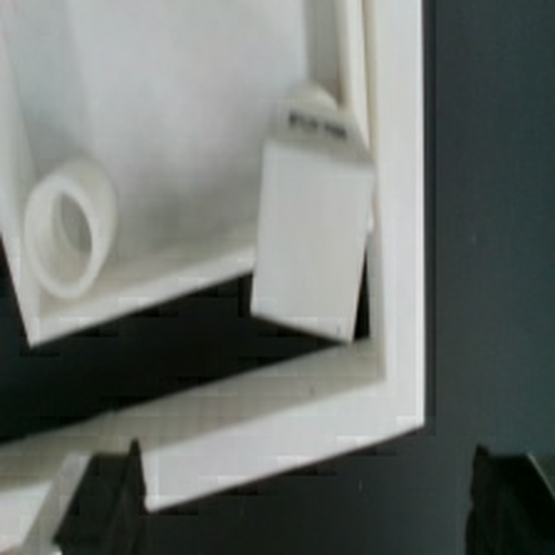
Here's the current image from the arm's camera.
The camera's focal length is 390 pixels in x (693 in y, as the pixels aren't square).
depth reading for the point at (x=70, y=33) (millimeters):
180
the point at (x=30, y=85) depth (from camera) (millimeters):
183
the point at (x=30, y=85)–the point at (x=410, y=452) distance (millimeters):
235
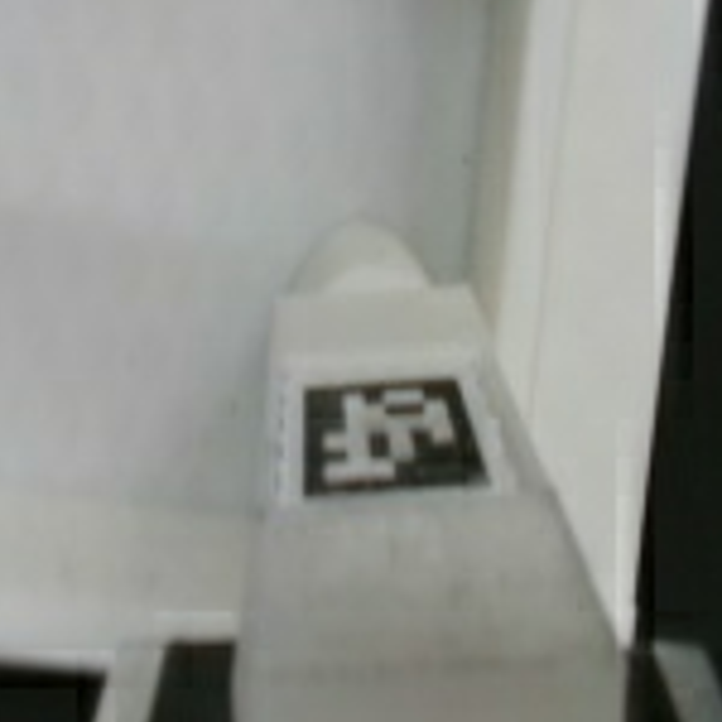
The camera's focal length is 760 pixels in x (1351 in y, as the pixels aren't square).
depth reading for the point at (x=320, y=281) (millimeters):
137
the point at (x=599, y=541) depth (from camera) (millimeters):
131
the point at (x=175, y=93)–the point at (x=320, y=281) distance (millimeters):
34
